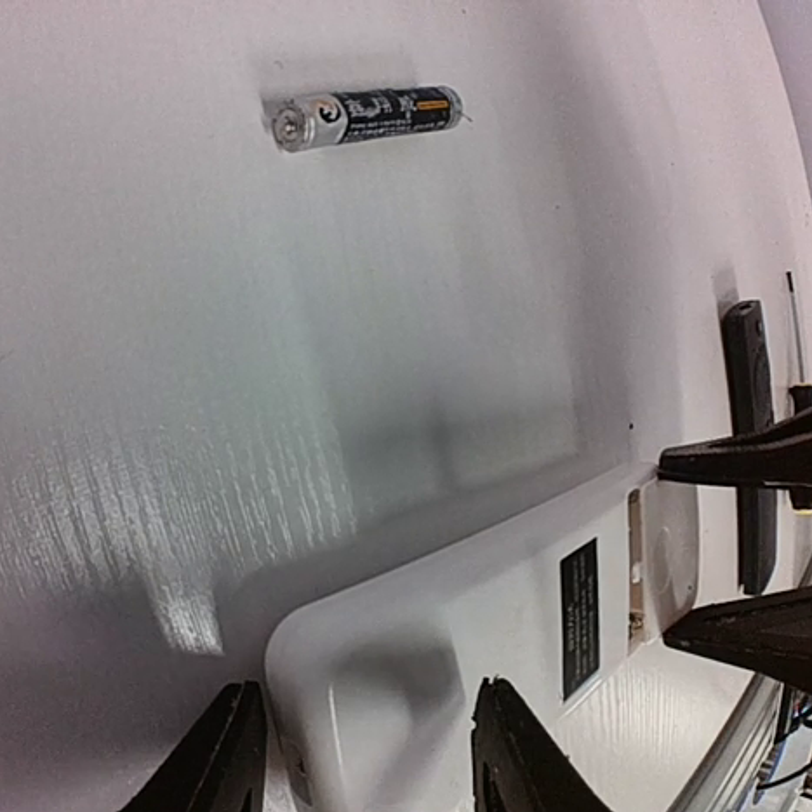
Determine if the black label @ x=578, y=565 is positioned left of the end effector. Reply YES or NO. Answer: NO
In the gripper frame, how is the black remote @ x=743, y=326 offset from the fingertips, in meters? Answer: The hand-frame displacement from the fingertips to the black remote @ x=743, y=326 is 0.166 m to the right, 0.024 m up and 0.158 m forward.
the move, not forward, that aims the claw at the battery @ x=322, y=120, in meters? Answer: In the wrist camera view, aligning the jaws with the battery @ x=322, y=120 takes a move of 0.007 m to the left and 0.092 m up.
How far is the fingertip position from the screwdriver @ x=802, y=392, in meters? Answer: The screwdriver @ x=802, y=392 sits 0.361 m from the gripper's fingertips.
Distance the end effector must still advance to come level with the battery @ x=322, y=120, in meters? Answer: The axial distance from the jaws to the battery @ x=322, y=120 is 0.044 m.
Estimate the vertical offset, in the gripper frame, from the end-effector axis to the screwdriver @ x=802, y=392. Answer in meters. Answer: The gripper's vertical error to the screwdriver @ x=802, y=392, expressed in its own frame, is 0.037 m down.
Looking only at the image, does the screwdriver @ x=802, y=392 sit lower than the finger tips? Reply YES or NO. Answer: NO.
